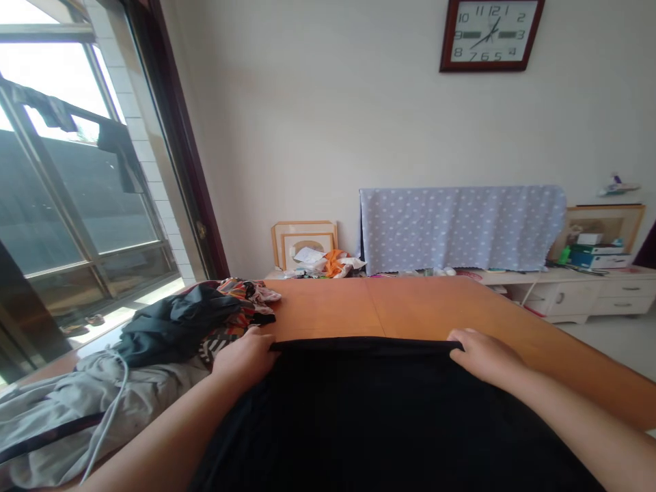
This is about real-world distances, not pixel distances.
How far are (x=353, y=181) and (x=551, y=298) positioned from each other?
1978mm

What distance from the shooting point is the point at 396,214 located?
135.3cm

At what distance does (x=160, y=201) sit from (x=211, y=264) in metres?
0.574

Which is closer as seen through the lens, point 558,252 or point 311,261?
point 311,261

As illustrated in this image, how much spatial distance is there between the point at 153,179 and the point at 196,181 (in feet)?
0.856

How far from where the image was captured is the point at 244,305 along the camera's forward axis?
0.584 m

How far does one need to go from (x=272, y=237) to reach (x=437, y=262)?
124.1cm

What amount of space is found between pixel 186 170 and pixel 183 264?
0.809m

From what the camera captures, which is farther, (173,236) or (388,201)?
(173,236)

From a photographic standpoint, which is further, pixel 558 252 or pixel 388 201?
pixel 558 252

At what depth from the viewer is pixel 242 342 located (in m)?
0.372

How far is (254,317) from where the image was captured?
622 millimetres

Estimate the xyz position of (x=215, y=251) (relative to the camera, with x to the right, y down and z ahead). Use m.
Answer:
(-0.744, 0.052, 1.492)

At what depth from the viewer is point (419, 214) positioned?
1.372 metres

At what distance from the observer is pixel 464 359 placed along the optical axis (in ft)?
1.103

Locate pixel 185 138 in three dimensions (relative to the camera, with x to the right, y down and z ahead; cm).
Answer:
(-74.5, -75.1, 122.6)

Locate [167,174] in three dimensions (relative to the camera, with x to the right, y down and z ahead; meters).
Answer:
(-0.868, -0.514, 1.262)

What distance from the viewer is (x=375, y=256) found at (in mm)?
1457

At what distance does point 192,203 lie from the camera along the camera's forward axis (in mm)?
1316

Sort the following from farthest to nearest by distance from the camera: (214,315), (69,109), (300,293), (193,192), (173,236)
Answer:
1. (69,109)
2. (173,236)
3. (193,192)
4. (300,293)
5. (214,315)

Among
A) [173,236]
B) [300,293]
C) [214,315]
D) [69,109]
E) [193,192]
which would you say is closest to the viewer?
[214,315]

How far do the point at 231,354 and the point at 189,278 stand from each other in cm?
151.0

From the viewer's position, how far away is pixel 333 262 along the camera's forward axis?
1442 millimetres
